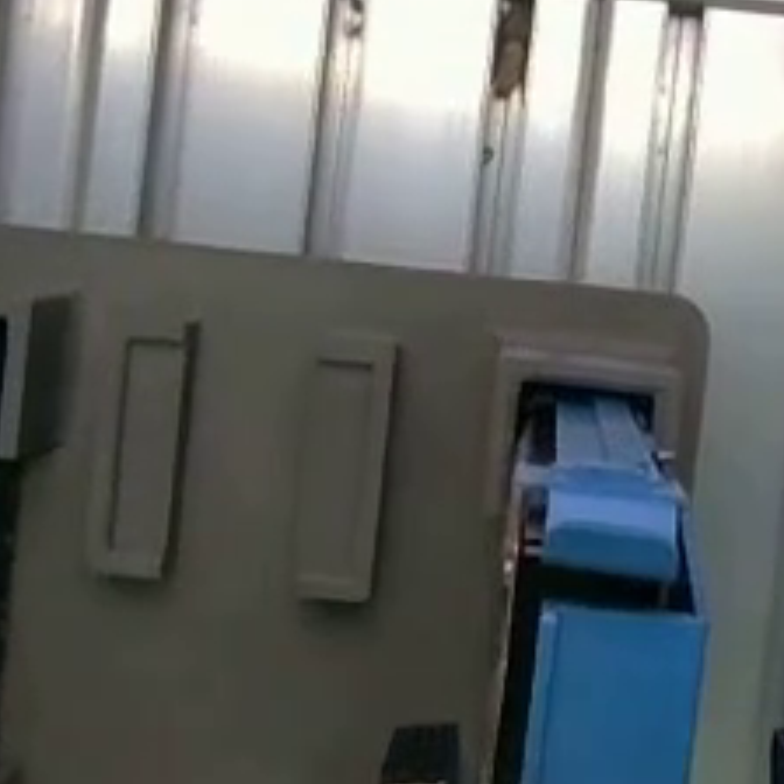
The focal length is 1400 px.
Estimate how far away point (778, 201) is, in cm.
33.2
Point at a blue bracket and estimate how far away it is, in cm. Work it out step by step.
Location: (614, 698)
Edge pixels: (542, 611), (703, 609)
Span in pixels = sqrt((703 - 542)^2 + (611 - 609)^2) = 161 px
Actual span: about 2.1 cm
Depth = focal length * actual span / span in pixels = 1400 * 2.1 / 161 = 18.3 cm
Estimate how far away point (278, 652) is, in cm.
32.2
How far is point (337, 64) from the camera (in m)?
0.34
